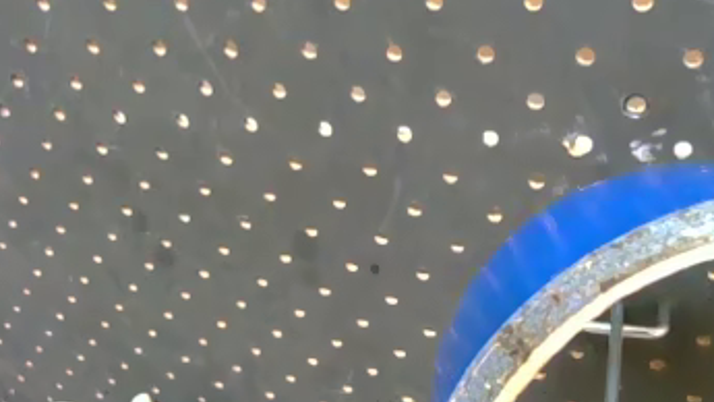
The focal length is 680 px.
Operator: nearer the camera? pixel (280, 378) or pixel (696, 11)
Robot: pixel (696, 11)
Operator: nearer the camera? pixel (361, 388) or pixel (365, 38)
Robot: pixel (365, 38)
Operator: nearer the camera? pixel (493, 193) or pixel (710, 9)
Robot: pixel (710, 9)
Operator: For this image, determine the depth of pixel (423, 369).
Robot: 251 millimeters
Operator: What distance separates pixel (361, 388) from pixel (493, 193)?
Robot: 111 millimeters
